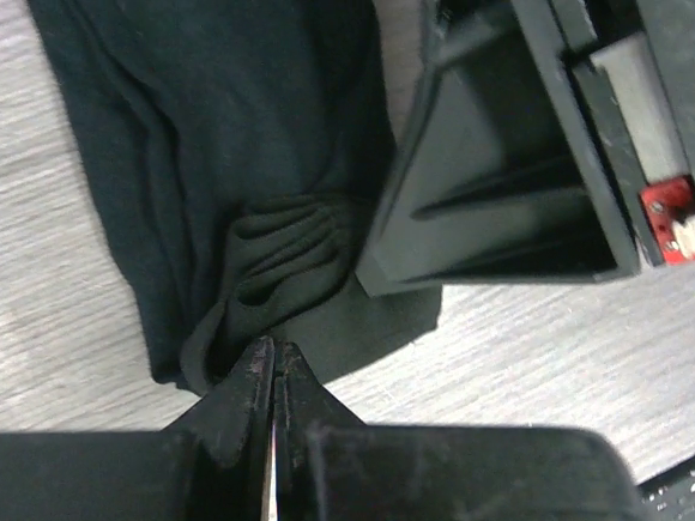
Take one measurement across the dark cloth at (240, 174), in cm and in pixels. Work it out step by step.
Physical size ≈ 10.2 cm
Opposite edges: (96, 208), (392, 140)
Apparent size = √((392 - 96)² + (208 - 140)²) = 304 px
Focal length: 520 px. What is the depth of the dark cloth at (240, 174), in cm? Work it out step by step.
Depth = focal length · physical size / apparent size = 520 · 10.2 / 304 = 17.4 cm
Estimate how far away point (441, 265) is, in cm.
15.2
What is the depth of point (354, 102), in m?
0.171
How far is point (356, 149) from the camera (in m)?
0.172
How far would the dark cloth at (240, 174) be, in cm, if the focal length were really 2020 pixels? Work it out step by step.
Depth = focal length · physical size / apparent size = 2020 · 10.2 / 304 = 67.8 cm
